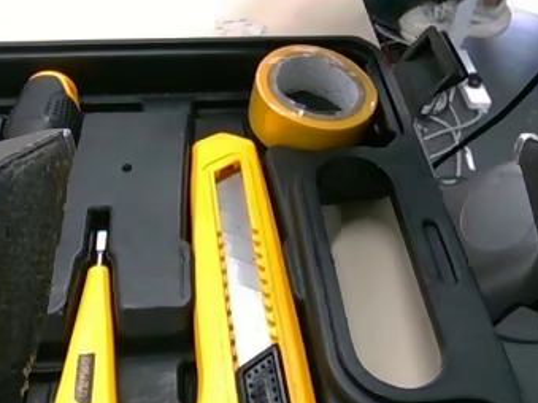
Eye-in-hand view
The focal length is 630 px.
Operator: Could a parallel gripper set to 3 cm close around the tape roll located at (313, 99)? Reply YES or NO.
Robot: NO.
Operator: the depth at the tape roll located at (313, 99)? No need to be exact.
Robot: Approximately 25 cm.
